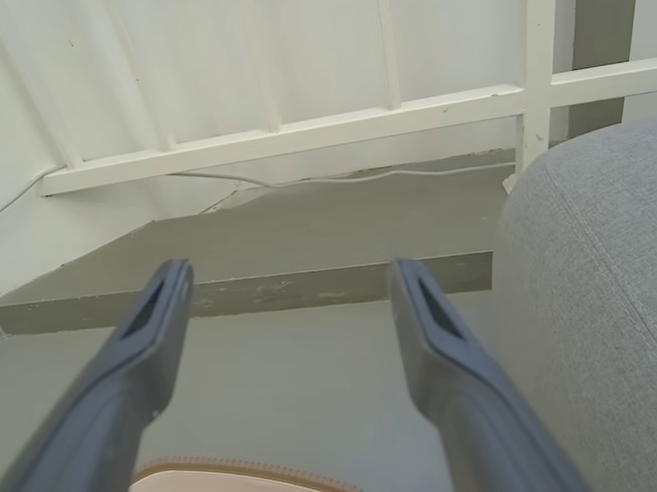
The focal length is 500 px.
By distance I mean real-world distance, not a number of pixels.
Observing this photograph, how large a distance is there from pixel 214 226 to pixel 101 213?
23.7cm

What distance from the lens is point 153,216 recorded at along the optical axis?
1.036 m

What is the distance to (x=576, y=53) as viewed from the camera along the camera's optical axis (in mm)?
799

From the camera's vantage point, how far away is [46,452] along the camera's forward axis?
2.43 inches

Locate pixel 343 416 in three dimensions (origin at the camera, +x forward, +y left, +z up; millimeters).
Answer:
(632, -18, -216)

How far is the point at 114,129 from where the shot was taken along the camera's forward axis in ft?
3.000

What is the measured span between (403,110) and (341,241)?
0.755ft

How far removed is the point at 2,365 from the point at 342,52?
0.856m

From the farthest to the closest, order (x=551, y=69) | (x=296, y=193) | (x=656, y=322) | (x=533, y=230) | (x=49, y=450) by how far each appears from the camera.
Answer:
(x=296, y=193)
(x=551, y=69)
(x=533, y=230)
(x=656, y=322)
(x=49, y=450)

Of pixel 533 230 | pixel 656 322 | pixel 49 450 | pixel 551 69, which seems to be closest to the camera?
pixel 49 450

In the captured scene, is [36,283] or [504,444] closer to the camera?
[504,444]

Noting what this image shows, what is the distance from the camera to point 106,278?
2.863 feet

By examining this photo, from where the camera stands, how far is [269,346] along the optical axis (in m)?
0.754

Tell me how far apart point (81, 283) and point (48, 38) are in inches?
17.29

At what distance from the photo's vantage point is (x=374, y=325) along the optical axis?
75.5 centimetres

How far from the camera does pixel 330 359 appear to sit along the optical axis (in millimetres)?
715

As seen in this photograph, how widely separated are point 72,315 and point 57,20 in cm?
52.5

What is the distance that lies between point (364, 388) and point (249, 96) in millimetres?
630

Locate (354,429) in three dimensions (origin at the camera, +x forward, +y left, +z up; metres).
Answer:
(0.615, -0.031, -0.226)

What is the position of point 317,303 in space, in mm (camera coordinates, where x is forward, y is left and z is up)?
(804, 19, -93)

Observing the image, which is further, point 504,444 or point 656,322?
point 656,322

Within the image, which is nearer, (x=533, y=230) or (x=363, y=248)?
(x=533, y=230)

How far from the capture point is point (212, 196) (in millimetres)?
1109
